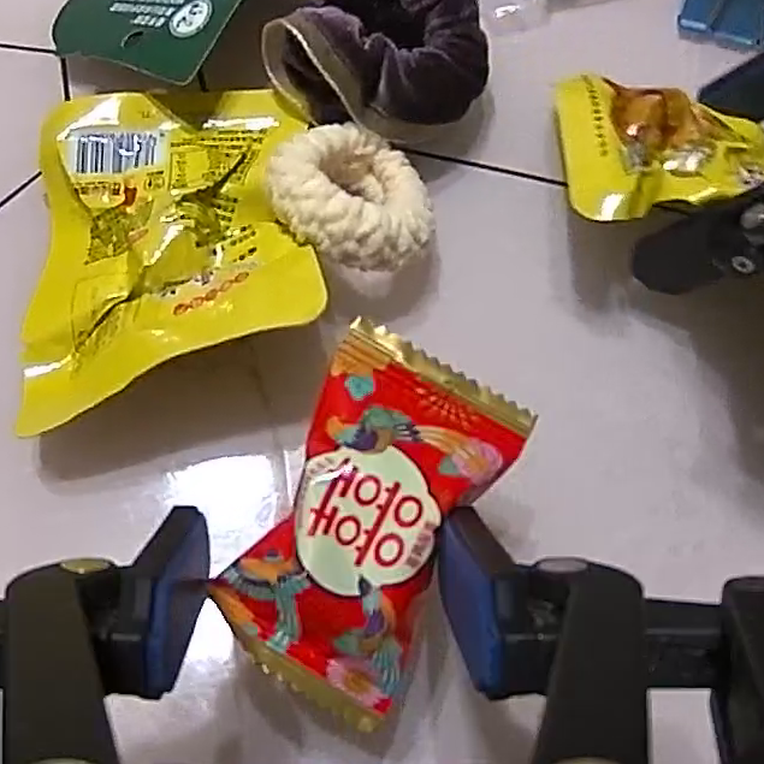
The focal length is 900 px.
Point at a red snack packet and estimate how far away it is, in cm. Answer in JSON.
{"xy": [320, 599], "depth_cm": 14.6}
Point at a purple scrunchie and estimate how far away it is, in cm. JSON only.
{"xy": [388, 52], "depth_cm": 23.5}
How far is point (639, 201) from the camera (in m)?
0.206
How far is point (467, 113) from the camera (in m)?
0.270
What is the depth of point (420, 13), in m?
0.244
